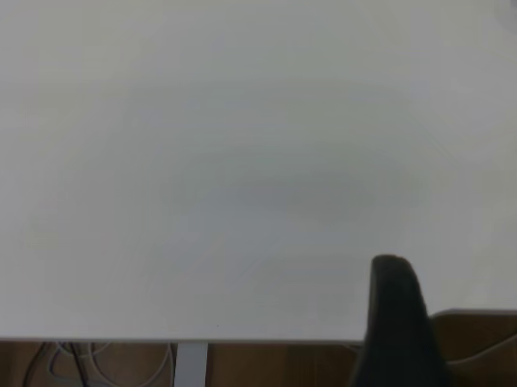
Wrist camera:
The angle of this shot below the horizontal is 67°.
